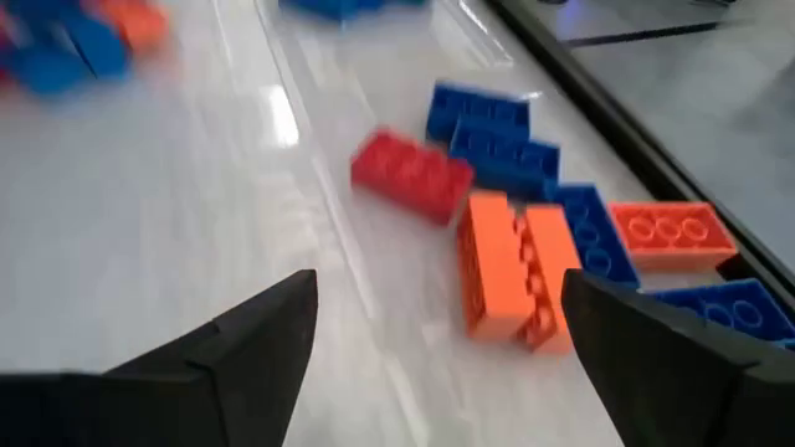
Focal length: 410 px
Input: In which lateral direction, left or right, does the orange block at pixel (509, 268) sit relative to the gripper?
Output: Right.
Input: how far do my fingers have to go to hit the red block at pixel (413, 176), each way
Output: Left: 0 inches, up: 0 inches, forward: 5 inches.
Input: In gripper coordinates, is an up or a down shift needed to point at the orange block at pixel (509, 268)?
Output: Down.
